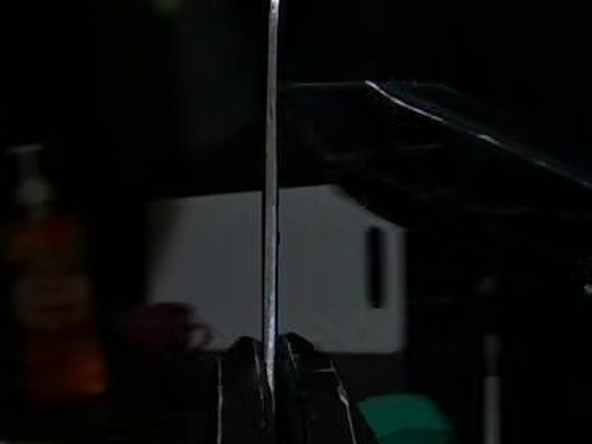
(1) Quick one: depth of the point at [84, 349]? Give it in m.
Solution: 0.648
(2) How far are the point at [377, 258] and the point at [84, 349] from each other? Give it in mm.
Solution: 335
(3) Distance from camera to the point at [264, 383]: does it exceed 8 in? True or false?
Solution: false
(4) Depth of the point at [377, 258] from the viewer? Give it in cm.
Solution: 74.7
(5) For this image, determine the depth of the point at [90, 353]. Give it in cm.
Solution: 65.5
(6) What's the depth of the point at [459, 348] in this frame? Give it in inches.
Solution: 28.3
